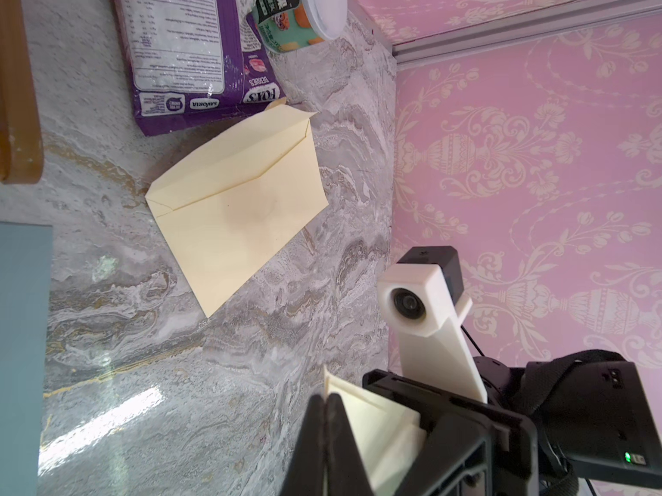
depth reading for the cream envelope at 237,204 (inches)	10.8
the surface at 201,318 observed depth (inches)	10.0
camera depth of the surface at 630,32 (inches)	18.5
